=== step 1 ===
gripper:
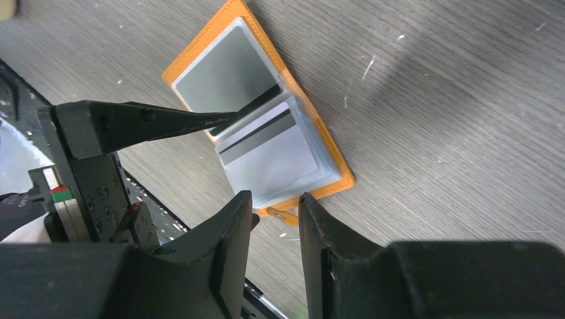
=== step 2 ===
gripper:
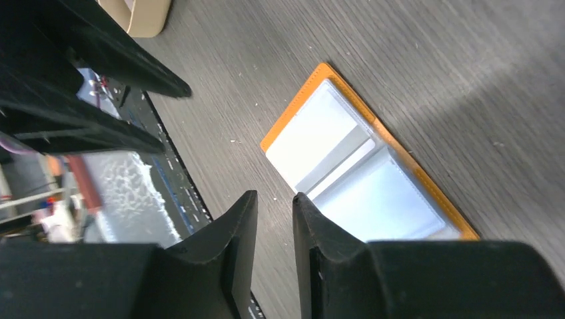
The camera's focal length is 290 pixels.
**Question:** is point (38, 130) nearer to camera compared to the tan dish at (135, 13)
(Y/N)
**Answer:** Y

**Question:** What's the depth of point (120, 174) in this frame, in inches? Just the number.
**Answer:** 22.5

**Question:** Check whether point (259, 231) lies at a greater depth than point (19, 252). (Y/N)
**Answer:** Y

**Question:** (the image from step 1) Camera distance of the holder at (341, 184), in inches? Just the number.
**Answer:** 8.7

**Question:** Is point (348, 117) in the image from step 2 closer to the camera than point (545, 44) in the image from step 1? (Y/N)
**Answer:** N

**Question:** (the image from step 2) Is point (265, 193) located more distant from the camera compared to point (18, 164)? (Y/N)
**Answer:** N

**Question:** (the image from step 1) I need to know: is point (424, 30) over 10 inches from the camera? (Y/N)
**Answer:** N

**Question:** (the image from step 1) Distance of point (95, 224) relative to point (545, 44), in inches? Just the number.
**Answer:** 8.9

